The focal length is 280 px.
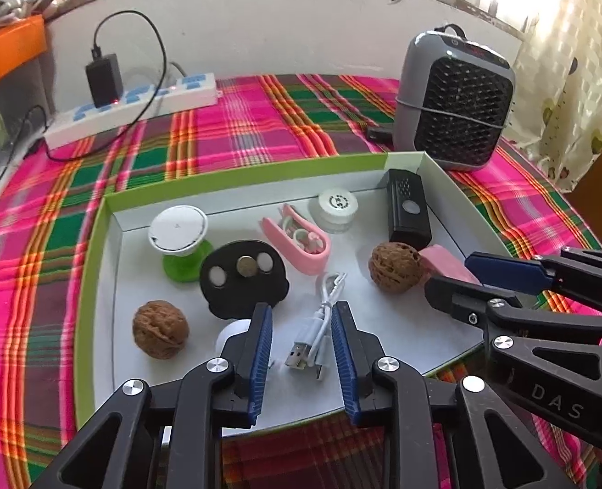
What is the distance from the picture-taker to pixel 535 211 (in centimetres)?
23.7

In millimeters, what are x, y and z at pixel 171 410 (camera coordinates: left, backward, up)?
(37, -64, -47)

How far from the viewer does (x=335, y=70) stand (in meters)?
0.461

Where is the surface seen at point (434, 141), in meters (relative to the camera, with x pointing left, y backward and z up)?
(-0.121, -0.224, 0.093)

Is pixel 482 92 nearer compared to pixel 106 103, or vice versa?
pixel 482 92

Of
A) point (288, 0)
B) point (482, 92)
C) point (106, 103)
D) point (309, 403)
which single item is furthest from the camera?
point (288, 0)

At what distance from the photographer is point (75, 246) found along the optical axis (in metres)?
0.165

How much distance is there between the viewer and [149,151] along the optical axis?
0.804 feet

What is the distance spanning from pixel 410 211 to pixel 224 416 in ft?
0.525

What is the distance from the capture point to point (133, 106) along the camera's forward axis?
27.4 centimetres

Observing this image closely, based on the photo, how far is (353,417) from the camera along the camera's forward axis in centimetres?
6.8

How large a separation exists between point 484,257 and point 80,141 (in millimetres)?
433

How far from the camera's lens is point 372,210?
8.02 inches

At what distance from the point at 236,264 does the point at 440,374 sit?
126 millimetres

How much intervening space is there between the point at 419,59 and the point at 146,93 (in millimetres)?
323

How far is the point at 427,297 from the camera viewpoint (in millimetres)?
140

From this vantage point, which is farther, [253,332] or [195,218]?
[195,218]

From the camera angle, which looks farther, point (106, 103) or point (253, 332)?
point (106, 103)

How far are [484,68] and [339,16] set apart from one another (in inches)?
13.40

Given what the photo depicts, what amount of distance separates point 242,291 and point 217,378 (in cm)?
6.6

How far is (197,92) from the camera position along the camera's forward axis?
0.972 ft

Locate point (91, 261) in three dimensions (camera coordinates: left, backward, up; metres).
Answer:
(0.113, -0.122, -0.010)

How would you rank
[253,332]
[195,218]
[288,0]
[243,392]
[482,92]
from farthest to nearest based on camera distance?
[288,0], [482,92], [195,218], [253,332], [243,392]
